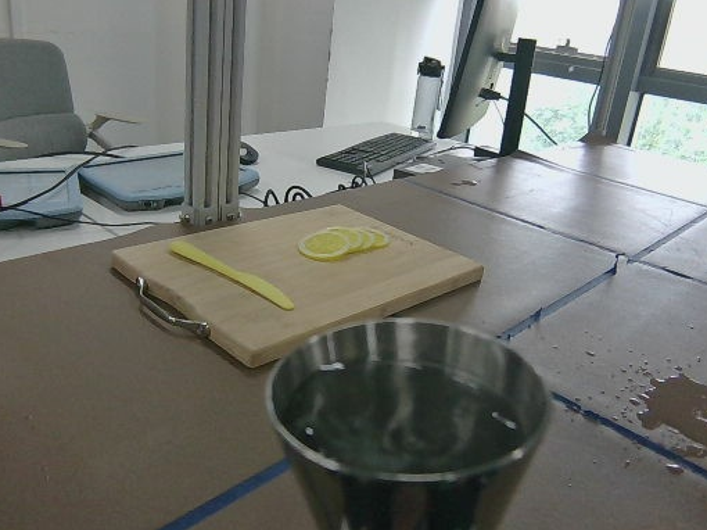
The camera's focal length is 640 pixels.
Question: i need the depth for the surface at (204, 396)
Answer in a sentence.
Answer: From the viewpoint of this photo, the surface at (204, 396) is 481 mm away.

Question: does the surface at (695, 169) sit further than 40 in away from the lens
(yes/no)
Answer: yes

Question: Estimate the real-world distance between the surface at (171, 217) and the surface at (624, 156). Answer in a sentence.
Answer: The Euclidean distance from the surface at (171, 217) to the surface at (624, 156) measures 1027 mm.

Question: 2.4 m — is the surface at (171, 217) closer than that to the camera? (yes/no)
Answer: yes

